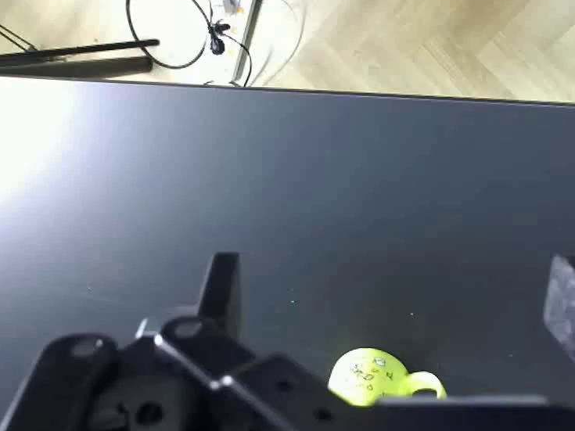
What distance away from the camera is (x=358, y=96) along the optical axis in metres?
0.514

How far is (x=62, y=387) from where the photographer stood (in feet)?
0.316

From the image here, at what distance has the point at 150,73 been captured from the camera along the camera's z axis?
57.25 inches

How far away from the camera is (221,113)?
0.551 m

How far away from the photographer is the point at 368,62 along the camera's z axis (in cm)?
129.5

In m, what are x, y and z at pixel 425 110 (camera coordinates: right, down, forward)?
(0.122, -0.093, 0.505)

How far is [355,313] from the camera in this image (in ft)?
1.920

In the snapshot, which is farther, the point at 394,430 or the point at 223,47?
the point at 223,47

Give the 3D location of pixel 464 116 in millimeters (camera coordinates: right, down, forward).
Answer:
(154, -86, 500)

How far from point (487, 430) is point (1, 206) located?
0.663 m

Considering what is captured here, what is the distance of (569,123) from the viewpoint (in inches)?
18.98

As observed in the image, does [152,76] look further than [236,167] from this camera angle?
Yes

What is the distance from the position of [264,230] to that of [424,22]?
2.793ft

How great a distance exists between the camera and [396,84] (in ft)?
4.245

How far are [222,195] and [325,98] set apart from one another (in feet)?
0.475

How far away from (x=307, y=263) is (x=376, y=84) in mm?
824

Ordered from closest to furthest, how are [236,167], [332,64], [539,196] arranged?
[539,196] < [236,167] < [332,64]

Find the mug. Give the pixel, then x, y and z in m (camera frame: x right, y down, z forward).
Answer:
[363,377], at (0.071, 0.151, 0.538)
